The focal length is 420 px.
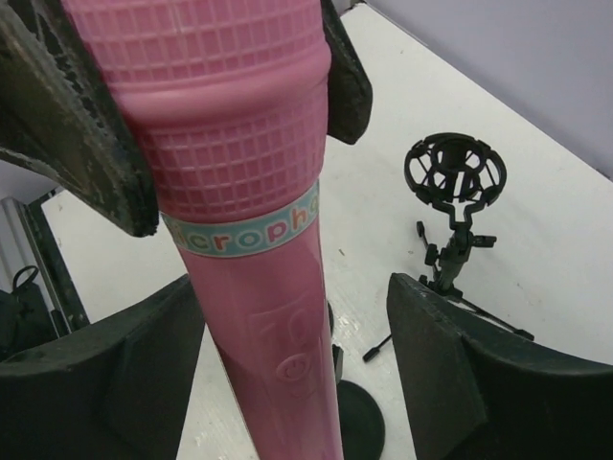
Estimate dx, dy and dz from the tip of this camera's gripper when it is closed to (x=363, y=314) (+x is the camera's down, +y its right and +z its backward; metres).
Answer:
(0.091, 0.077, -0.389)

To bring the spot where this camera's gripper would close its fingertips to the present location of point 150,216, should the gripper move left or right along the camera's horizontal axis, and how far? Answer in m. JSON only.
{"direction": "left", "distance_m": 0.022}

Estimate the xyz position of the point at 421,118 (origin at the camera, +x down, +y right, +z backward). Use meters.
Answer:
(-0.179, 0.185, -0.665)

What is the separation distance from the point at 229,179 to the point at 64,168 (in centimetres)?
3.1

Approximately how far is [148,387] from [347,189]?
552mm

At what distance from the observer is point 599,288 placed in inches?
20.00

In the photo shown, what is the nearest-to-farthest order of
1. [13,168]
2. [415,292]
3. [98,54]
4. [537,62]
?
[98,54]
[415,292]
[537,62]
[13,168]

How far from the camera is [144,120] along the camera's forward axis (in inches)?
2.52

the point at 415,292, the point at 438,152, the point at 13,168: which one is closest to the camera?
the point at 415,292

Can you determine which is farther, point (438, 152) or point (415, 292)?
point (438, 152)

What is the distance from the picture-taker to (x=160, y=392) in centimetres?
10.0

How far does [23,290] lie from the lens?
2.049ft

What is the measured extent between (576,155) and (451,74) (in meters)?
0.23

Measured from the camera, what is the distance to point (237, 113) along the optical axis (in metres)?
0.07

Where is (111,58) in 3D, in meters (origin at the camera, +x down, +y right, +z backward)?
(-0.025, -0.029, -0.060)

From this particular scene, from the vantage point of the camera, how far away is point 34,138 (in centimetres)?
7.9

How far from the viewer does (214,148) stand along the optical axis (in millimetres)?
69

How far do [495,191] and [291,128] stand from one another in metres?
0.36

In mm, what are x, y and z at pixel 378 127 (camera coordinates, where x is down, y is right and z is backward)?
(-164, 116, -669)

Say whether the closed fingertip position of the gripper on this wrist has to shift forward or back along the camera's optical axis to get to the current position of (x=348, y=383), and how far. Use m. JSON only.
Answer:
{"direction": "forward", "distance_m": 0.347}

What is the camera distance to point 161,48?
5.9cm

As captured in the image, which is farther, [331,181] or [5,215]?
[5,215]

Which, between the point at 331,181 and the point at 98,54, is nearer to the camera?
the point at 98,54

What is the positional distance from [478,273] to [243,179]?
20.70 inches

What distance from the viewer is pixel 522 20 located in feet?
1.82

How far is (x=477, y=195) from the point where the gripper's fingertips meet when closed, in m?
0.32

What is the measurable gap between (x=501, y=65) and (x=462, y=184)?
34.0 centimetres
